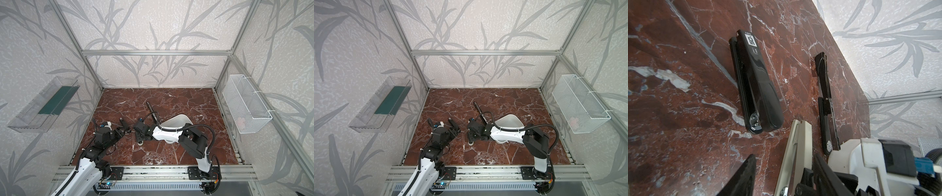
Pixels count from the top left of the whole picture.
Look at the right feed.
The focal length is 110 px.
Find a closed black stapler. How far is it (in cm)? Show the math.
Position in the image: (757, 85)
Opposite edges: (743, 31), (767, 131)
Size in the image = sqrt((767 - 743)^2 + (131 - 31)^2) = 103 px
Actual size ≈ 14.0 cm
Depth = focal length * actual size / size in the image = 110 * 14.0 / 103 = 15.0 cm
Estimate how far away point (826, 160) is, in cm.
32.4
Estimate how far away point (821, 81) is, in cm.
34.4
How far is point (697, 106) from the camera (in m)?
0.141
